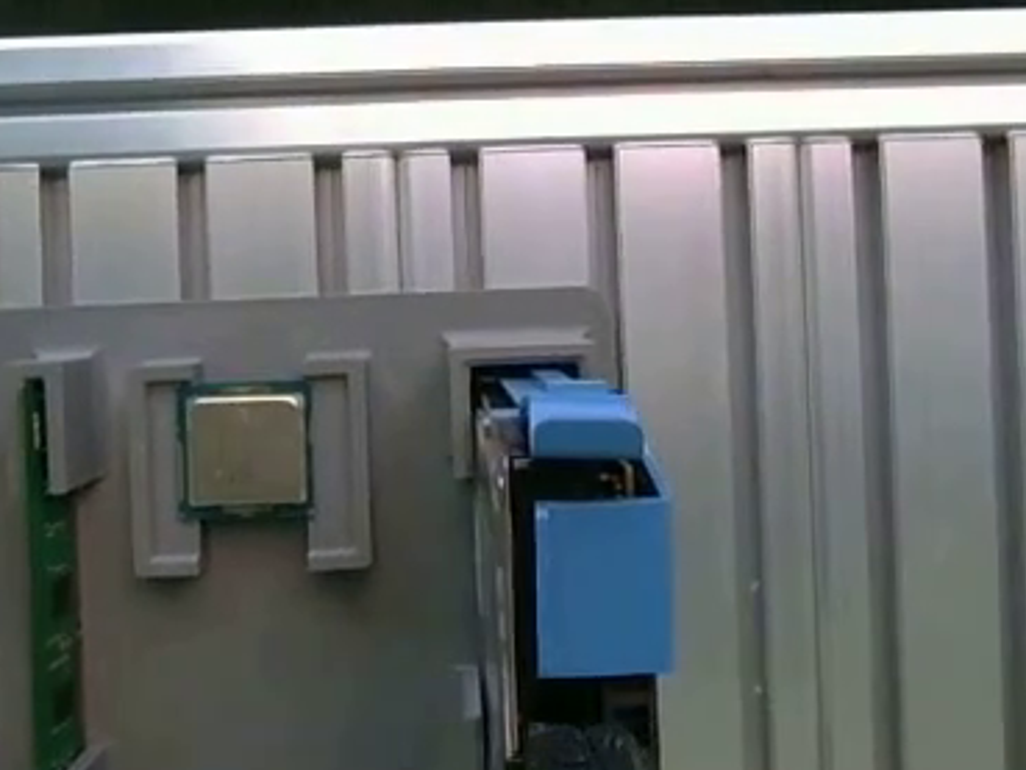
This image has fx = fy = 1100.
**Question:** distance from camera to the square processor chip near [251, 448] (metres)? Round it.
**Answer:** 0.30 m.

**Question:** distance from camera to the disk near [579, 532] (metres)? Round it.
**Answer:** 0.16 m.

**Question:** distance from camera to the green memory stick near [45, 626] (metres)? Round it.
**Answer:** 0.29 m.

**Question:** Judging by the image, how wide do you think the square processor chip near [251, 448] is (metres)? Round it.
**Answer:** 0.03 m.

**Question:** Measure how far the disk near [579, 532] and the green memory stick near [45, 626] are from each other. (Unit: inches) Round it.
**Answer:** 7 in.

